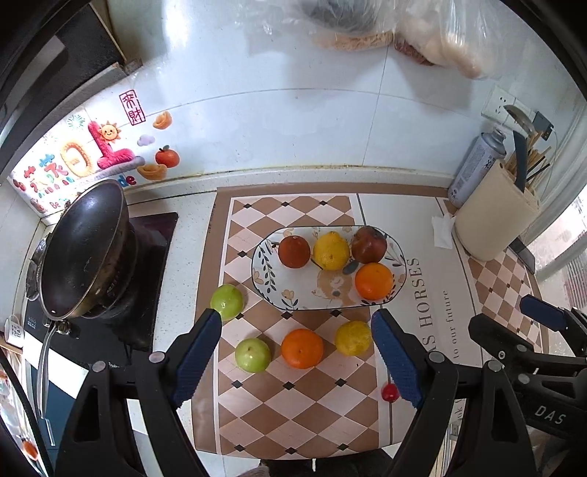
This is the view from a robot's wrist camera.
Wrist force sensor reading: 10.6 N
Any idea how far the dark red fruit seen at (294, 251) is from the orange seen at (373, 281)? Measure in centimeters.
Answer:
13.5 cm
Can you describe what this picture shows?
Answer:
A robot gripper is above a kitchen counter where colorful fruits sit on and around a patterned plate, with cookware and utensils at the sides.
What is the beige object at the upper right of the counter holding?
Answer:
Kitchen utensils
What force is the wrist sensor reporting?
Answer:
10.6 N
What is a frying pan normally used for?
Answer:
It is used for cooking food over heat.
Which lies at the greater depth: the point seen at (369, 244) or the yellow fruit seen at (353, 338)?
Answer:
the point seen at (369, 244)
